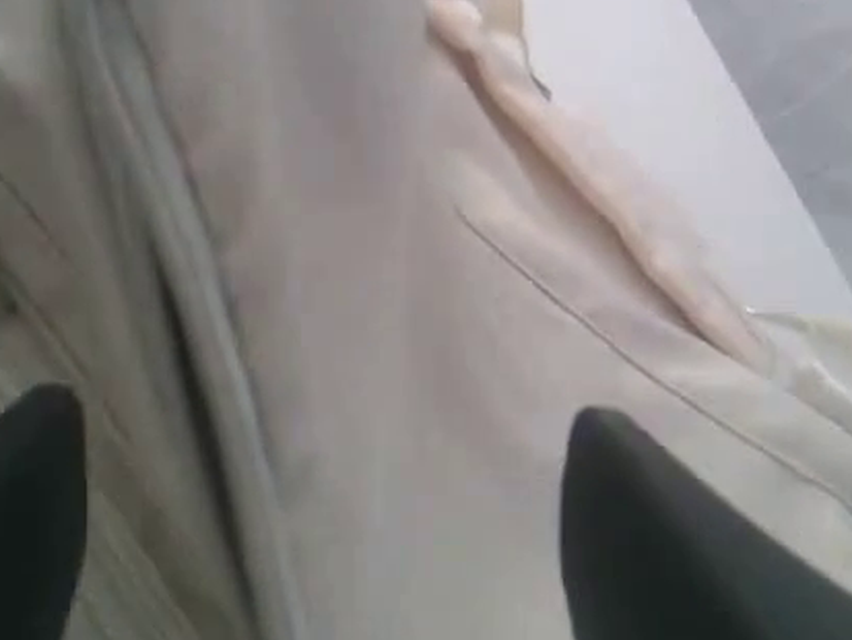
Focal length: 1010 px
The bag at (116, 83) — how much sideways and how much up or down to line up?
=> left 39 millimetres, up 27 millimetres
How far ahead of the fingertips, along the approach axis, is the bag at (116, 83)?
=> ~83 millimetres
